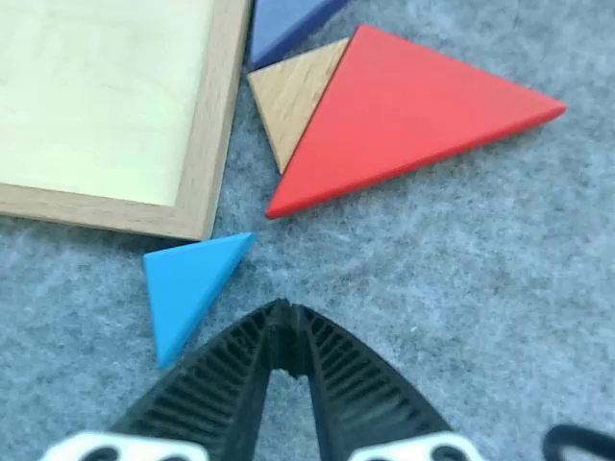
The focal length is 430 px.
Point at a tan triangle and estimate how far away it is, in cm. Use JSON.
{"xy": [293, 101], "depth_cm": 13.3}
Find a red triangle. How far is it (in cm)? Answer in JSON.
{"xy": [404, 126], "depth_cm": 12.8}
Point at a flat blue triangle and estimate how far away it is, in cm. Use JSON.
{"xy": [187, 289], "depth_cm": 12.8}
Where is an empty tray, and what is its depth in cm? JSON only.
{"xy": [216, 126], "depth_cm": 13.5}
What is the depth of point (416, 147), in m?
0.127
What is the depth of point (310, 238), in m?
0.136
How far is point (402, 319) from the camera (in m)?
0.131
